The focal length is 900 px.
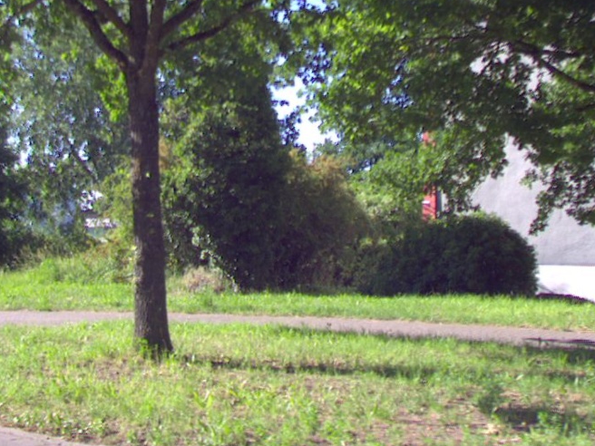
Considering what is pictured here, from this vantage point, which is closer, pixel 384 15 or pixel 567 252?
pixel 384 15

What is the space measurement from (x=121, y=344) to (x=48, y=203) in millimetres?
40319

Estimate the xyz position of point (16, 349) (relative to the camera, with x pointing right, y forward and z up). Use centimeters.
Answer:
(-342, 1069, -151)

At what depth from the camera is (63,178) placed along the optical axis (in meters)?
46.7

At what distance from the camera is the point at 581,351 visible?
426 inches

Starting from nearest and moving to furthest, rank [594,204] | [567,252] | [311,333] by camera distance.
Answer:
[311,333] < [594,204] < [567,252]

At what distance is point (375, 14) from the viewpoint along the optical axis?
48.1 feet

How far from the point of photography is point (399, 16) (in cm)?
1374

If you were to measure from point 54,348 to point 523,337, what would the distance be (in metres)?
6.02

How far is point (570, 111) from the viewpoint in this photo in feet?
38.3

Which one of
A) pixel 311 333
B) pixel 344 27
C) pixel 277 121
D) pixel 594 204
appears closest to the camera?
pixel 311 333

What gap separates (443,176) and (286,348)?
7.87m

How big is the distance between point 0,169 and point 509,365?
37293mm

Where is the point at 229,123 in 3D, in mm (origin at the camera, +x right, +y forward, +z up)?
(-1637, 21368, 2277)

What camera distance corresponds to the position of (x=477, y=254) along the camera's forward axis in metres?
20.9

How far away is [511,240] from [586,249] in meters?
3.86

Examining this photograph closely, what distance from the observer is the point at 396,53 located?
14115 millimetres

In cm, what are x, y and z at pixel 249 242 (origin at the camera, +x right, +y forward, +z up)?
(-120, 2217, -46)

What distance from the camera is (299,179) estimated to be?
25.0 metres

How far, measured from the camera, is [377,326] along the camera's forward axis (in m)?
13.9

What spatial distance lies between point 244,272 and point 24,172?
26.8m

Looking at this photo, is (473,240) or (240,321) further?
(473,240)

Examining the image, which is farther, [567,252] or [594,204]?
[567,252]
